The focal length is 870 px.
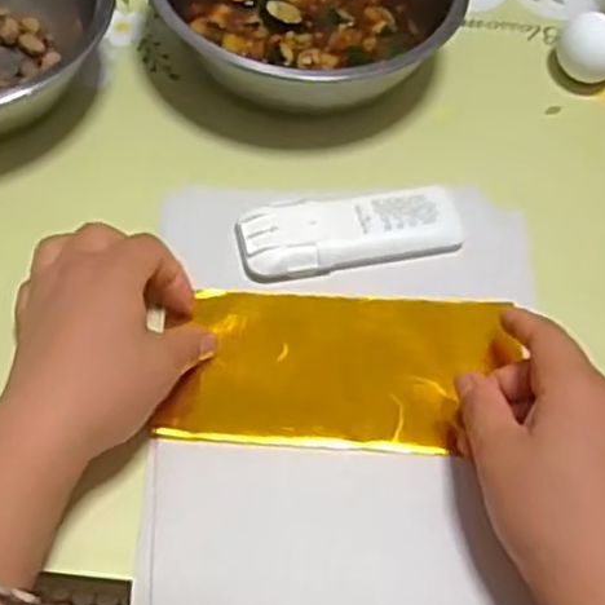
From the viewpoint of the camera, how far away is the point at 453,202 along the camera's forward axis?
1.662ft

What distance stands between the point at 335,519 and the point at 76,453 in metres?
0.13

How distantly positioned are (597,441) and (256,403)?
0.16 metres

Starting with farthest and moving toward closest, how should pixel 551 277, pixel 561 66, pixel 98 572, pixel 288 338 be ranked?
pixel 561 66, pixel 551 277, pixel 288 338, pixel 98 572

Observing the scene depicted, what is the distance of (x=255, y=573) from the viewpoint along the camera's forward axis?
0.40m

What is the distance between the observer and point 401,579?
0.41 m

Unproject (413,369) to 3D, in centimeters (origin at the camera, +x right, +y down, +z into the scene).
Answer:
(5.7, 3.4, 45.9)

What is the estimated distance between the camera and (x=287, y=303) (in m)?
0.47

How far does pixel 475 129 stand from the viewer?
573mm

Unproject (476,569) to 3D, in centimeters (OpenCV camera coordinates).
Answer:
(7.7, 11.8, 40.6)

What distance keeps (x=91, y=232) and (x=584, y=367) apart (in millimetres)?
243

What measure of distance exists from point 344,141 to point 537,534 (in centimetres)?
29.6

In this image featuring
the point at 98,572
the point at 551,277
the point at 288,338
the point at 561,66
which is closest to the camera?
the point at 98,572

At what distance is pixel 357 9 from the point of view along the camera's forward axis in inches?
23.25

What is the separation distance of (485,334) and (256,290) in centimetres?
12.5

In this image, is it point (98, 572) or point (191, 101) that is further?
point (191, 101)

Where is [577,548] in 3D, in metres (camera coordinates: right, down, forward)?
(0.106, 0.094, 0.352)

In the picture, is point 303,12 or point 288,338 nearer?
point 288,338

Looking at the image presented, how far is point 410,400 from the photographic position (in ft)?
1.47

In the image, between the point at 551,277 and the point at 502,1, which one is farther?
the point at 502,1

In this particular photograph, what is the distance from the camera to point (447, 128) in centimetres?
57.3

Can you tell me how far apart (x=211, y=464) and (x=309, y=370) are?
73mm

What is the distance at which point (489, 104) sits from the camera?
1.906 feet
